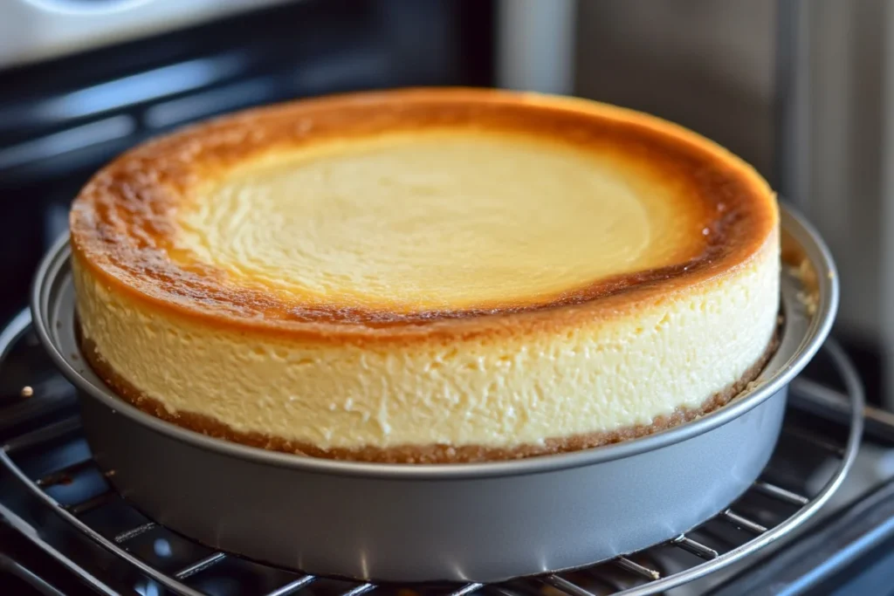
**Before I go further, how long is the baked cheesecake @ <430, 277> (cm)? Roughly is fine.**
Measured end to end, the baked cheesecake @ <430, 277> is approximately 23 centimetres.

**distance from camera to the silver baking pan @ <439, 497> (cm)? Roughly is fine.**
Along the camera's viewing axis, the silver baking pan @ <439, 497> is 50 centimetres out.

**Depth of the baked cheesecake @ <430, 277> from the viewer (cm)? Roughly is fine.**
The distance between the lens and the baked cheesecake @ <430, 277> is 56 centimetres.

